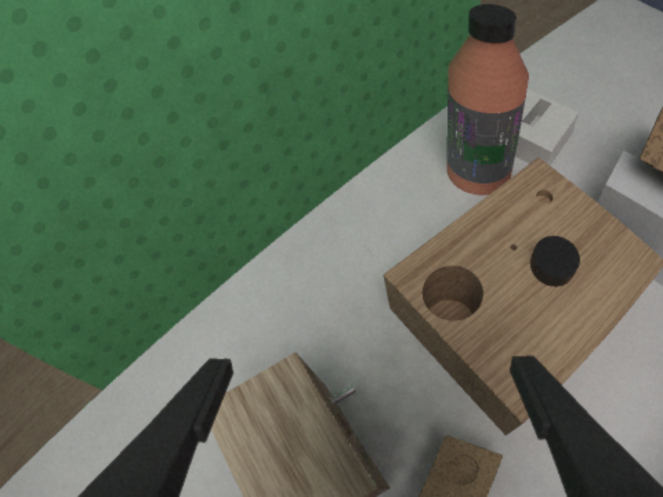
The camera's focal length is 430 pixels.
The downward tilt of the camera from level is 56 deg.
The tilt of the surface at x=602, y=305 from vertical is 90 deg.
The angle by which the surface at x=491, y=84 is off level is 63 deg.
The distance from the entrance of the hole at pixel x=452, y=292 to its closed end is 5 centimetres.
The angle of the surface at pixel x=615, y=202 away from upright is 0 deg.
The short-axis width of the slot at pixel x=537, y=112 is 1 centimetre.
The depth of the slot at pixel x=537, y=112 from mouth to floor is 2 centimetres.
